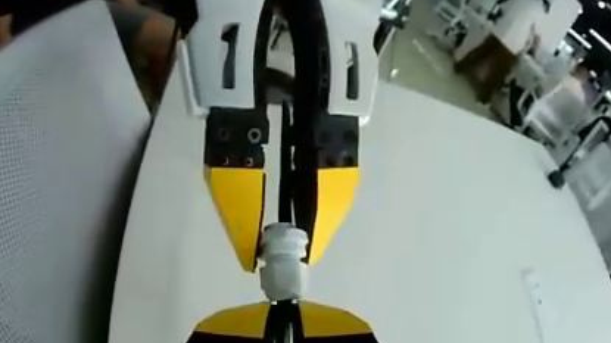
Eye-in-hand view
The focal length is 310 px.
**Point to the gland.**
(284,264)

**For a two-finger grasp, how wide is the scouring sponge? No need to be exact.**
I can't answer that: there isn't a scouring sponge in the photo.

